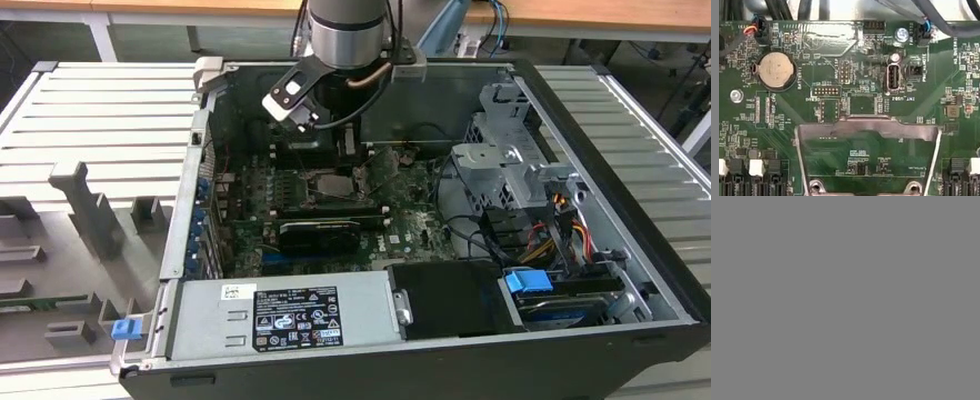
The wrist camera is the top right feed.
Prompt: Depth to the cpu cover at pixel (868, 128), please. No need to be exact. Spell it out.
Response: Seven inches

Prompt: Need to know the nearer one: the spot at (829, 183) or the spot at (847, 8).
Response: The spot at (829, 183)

Prompt: Estimate, in the real 3D scene, the distance from the cpu cover at pixel (868, 128) to the green motherboard at pixel (834, 105). No need to be exact. Spell it out.
Response: One inch

Prompt: I want to know how far the green motherboard at pixel (834, 105) is from the camera. No need to be exact. Spell it out.
Response: Eight inches

Prompt: What is the depth value of the round coin battery at pixel (777, 69)? No need to be exact. Spell it out.
Response: Seven inches

